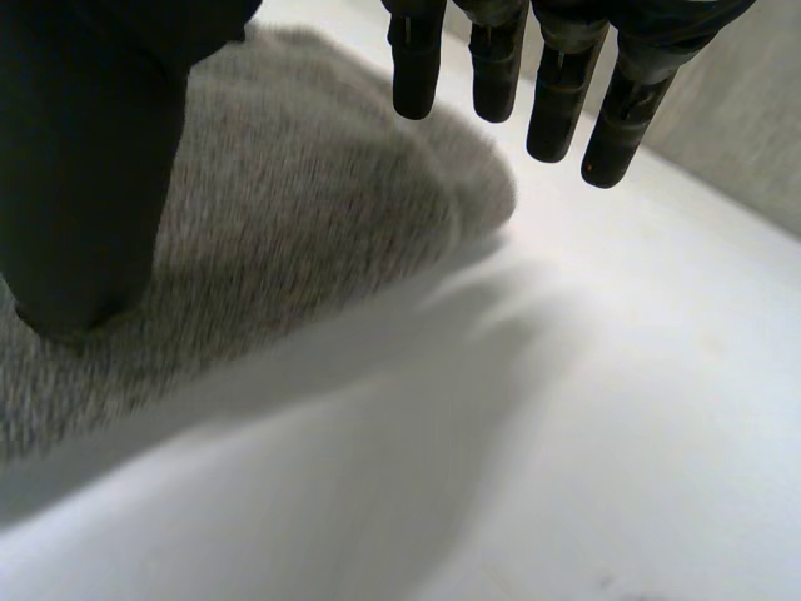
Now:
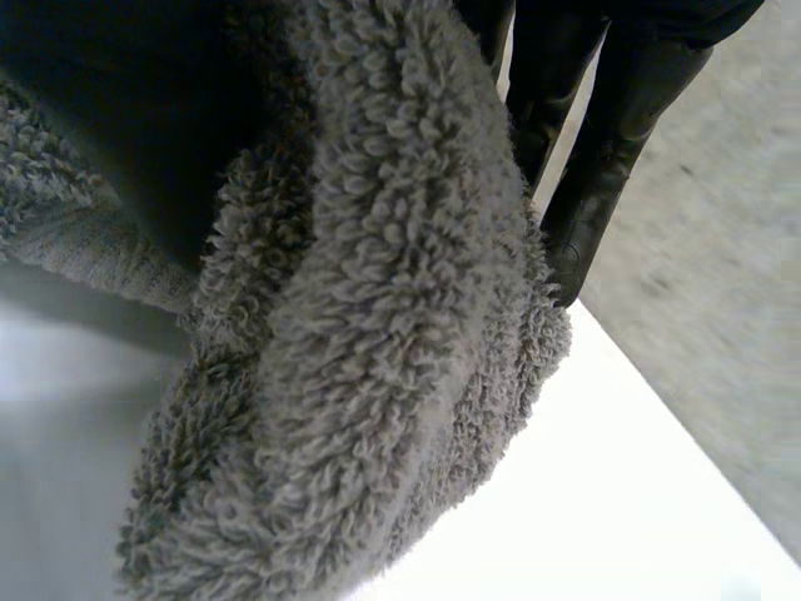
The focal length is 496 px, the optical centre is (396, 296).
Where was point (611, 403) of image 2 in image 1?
out of view
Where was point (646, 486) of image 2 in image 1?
out of view
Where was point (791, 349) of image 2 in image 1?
out of view
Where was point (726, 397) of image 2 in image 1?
out of view
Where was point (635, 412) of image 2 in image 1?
out of view
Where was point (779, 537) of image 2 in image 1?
out of view
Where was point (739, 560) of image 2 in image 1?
out of view
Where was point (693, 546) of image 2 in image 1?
out of view
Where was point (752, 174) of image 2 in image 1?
out of view
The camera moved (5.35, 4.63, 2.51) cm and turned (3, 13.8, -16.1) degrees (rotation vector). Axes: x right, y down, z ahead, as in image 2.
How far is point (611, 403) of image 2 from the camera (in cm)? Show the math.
Match in image 1: out of view, so can't triangulate
Estimated depth ≈ 38.7 cm
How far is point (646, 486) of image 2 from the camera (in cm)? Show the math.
Match in image 1: out of view, so can't triangulate
Estimated depth ≈ 32.0 cm
